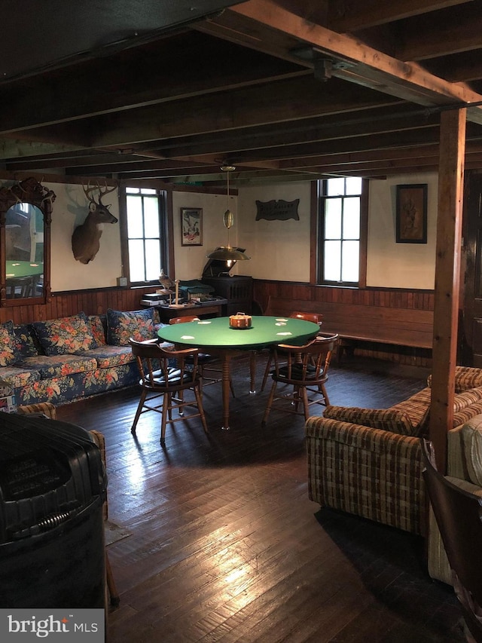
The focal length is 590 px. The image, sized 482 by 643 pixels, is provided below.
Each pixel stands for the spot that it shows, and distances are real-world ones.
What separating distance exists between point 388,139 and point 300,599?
11.0 feet

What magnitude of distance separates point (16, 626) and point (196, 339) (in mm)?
4070

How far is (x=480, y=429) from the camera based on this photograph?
9.19 feet

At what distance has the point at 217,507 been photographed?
3785 mm

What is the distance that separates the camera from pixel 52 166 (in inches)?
232

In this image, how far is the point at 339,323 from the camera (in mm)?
8102

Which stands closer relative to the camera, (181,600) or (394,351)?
(181,600)

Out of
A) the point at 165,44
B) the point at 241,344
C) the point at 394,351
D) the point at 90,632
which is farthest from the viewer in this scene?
the point at 394,351

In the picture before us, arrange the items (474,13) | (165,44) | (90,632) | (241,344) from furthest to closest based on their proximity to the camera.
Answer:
(241,344) → (165,44) → (474,13) → (90,632)

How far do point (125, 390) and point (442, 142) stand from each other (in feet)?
15.2

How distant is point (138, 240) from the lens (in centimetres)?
788

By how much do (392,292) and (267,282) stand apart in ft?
6.77

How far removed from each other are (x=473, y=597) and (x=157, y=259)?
6.93 m

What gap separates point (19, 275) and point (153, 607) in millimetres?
4590

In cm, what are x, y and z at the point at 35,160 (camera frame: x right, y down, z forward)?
(-203, -159, 577)

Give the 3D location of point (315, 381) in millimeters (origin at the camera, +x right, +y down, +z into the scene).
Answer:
(675, 542, 5270)

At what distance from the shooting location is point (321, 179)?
750cm

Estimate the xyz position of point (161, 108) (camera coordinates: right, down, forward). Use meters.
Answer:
(-0.52, -1.39, 3.81)

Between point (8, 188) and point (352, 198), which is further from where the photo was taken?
point (352, 198)

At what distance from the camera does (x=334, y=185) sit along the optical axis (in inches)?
317

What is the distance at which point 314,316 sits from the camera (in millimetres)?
6539

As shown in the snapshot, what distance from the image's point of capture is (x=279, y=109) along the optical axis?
3328 millimetres

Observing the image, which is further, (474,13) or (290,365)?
(290,365)
